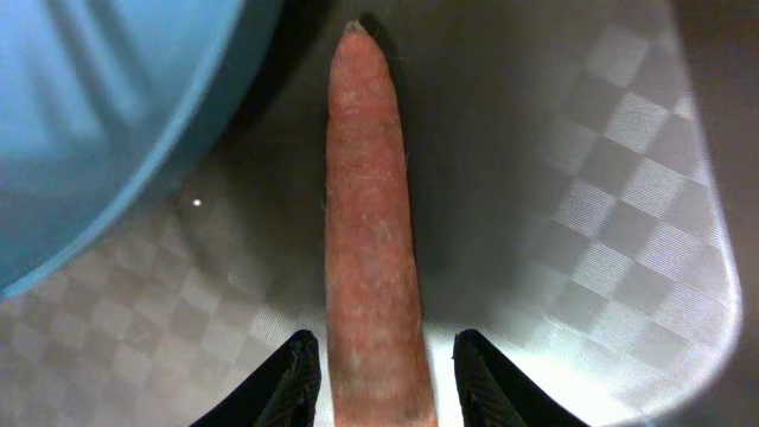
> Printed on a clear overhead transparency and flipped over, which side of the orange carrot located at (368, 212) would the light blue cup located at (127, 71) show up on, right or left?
Right.
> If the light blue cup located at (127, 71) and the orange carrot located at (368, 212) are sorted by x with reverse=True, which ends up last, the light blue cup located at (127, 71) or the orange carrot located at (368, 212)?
The light blue cup.
